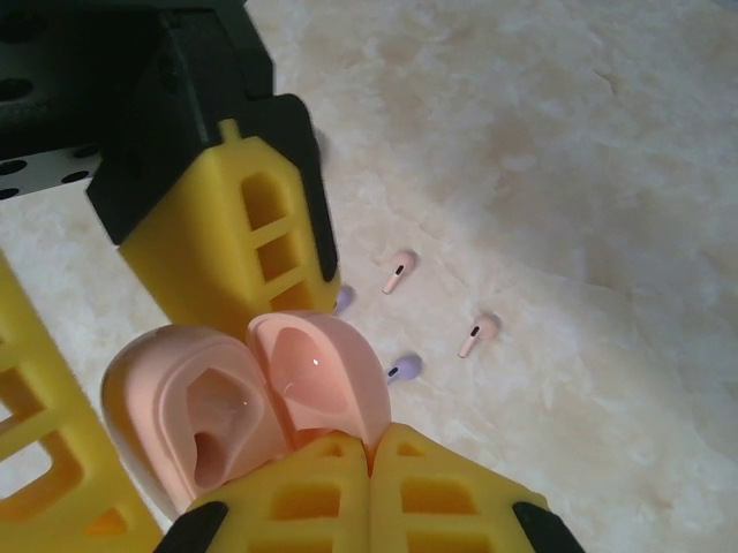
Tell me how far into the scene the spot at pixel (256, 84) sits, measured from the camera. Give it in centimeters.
The spot at pixel (256, 84) sits 8.1 cm from the camera.
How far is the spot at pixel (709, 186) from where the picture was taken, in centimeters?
The spot at pixel (709, 186) sits 32.5 cm from the camera.
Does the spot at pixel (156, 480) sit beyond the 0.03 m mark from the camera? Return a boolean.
True
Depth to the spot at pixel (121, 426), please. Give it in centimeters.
From where the picture was taken, the spot at pixel (121, 426) is about 7.7 cm away.
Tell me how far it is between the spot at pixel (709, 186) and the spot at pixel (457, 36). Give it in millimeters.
The vector from the spot at pixel (709, 186) to the spot at pixel (457, 36) has a length of 236 mm.
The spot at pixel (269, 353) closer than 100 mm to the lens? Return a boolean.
True
